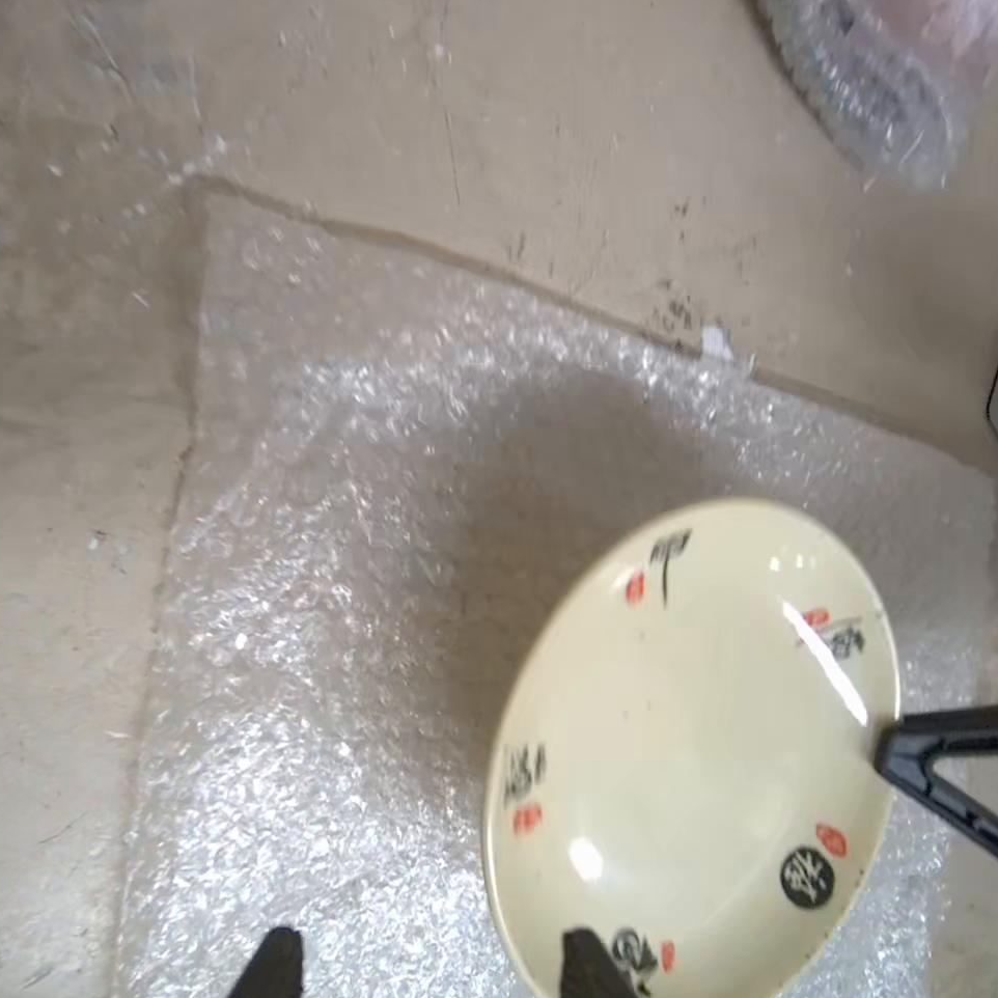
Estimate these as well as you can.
### Moving sideways at a steady speed, the cream dinner plate located at column 687, row 800 would exit the picture quickest by heading which way, left or right?
Right.

### If the camera had to face away from the cream dinner plate located at column 687, row 800, which way would it rotate, right or left?
Left.

